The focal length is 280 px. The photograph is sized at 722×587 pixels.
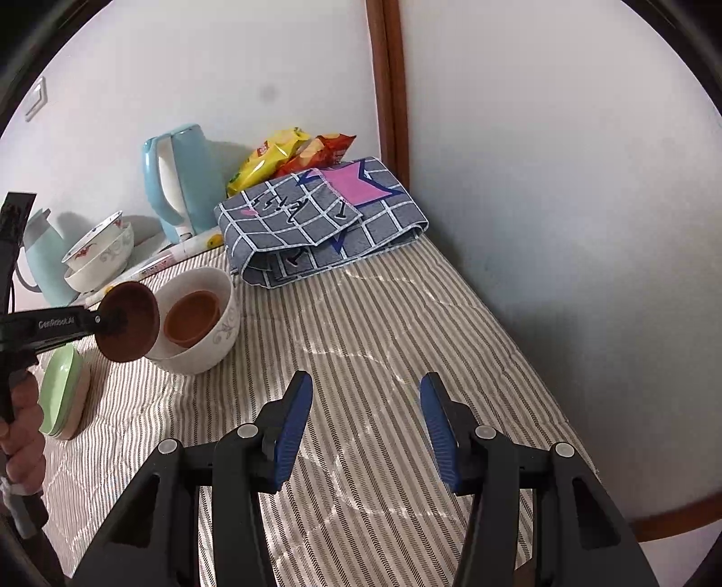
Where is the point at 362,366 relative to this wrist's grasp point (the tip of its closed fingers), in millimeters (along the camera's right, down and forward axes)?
(-5, 17, 119)

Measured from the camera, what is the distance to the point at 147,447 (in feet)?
0.612

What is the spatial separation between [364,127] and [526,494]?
688 mm

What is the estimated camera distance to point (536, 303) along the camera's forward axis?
342 millimetres

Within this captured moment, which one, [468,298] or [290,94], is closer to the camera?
[468,298]

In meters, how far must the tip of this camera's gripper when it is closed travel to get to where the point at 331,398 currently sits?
0.111

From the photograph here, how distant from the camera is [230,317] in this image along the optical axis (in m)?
0.229

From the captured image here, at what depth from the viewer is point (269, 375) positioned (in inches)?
9.66

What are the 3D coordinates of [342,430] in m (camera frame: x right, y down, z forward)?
(-0.019, 0.099, 0.208)

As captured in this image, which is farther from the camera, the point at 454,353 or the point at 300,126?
the point at 300,126

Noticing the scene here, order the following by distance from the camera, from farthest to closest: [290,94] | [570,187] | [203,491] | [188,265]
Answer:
1. [290,94]
2. [188,265]
3. [570,187]
4. [203,491]

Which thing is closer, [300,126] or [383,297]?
[383,297]

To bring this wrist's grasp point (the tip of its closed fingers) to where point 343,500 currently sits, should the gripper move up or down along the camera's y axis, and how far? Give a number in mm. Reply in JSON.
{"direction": "down", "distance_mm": 107}

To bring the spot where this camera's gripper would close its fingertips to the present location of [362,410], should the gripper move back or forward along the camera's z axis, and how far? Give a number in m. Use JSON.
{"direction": "forward", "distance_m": 0.090}

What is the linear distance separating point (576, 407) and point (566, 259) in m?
0.207

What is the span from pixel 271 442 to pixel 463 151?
46.2cm

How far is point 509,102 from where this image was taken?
241 mm

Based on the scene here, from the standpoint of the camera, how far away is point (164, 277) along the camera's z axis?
0.367m

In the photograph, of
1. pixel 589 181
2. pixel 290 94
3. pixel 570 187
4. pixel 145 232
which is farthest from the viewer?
pixel 145 232

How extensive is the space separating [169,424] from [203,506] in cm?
9.4

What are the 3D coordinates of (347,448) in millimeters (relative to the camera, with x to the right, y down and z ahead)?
(-15, 110, 197)

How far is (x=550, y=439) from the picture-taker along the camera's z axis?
0.181 m

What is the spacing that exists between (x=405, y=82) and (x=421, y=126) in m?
0.112

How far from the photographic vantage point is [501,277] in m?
0.409

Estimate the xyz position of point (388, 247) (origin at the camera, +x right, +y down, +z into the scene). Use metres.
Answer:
(0.029, -0.079, 0.355)

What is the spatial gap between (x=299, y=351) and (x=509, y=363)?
0.669 ft

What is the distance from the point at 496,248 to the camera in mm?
398
